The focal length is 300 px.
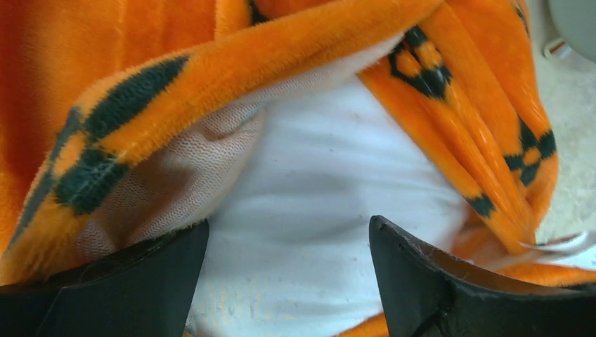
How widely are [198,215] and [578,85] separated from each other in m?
0.52

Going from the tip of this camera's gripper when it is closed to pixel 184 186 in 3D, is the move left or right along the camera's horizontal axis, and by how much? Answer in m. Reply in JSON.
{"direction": "left", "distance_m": 0.036}

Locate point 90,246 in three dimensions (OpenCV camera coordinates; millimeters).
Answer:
(-68, 24, 96)

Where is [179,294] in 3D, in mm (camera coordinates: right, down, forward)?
(-47, 47, 115)

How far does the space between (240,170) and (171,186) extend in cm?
2.9

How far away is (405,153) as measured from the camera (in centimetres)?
15.8

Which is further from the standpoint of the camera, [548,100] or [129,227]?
[548,100]

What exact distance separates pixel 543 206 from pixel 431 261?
0.16m

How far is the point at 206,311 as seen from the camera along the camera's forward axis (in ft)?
0.47

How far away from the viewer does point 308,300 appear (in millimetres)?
153

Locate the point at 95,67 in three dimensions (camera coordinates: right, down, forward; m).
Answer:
(-0.083, -0.041, 0.119)

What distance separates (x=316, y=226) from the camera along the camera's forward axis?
0.15m

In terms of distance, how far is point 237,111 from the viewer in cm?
11.2

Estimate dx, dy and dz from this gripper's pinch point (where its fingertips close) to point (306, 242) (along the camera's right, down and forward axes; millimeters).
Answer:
(10, 11, 3)

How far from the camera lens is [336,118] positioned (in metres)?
0.14

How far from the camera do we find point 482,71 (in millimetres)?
158

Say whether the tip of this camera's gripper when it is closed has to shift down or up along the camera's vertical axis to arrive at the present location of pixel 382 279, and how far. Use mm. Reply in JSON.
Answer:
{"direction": "down", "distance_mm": 20}

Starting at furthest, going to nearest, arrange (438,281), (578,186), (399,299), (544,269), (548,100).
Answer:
(578,186) → (548,100) → (544,269) → (399,299) → (438,281)

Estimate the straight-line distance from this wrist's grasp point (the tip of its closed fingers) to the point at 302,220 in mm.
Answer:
8

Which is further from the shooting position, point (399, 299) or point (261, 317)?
point (261, 317)

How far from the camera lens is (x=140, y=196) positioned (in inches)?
4.24

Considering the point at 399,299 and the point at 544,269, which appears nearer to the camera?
the point at 399,299

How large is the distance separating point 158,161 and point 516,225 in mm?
186

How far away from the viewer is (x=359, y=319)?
166 mm

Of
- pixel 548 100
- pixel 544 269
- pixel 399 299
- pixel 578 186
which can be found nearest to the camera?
pixel 399 299

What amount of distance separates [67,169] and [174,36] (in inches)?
2.74
